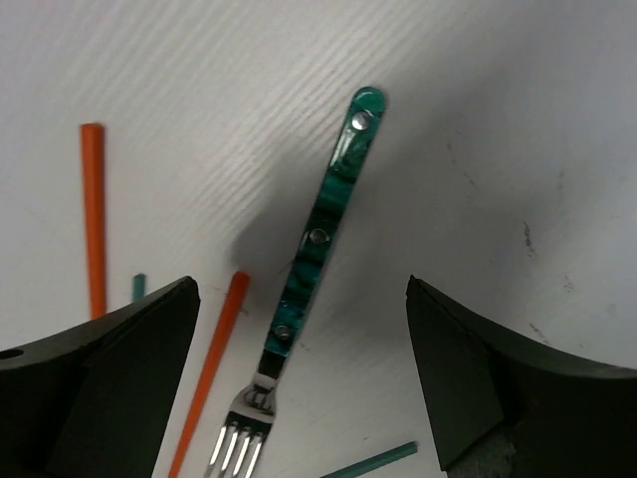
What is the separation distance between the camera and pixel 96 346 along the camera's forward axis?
0.083m

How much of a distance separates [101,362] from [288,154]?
100mm

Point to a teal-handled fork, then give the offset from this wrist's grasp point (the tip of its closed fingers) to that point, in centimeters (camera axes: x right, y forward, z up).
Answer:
[318,240], offset (0.6, 1.1, 1.8)

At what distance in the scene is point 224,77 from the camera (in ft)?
0.484

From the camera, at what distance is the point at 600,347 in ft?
0.530

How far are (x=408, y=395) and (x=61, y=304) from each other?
0.178m

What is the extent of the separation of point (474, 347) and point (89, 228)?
16.8 centimetres

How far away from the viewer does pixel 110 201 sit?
172 millimetres

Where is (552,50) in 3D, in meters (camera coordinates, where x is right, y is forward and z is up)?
(0.079, 0.130, 0.065)

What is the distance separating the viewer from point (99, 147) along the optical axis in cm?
16.3

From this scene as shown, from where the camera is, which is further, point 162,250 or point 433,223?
point 162,250

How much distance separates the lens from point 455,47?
0.438ft

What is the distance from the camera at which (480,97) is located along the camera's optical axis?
137mm

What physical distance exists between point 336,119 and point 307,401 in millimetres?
134

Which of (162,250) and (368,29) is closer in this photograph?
(368,29)

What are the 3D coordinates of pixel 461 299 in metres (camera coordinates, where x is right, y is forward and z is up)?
(0.060, 0.164, -0.023)

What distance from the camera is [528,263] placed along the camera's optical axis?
15.5cm

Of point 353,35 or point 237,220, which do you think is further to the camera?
point 237,220
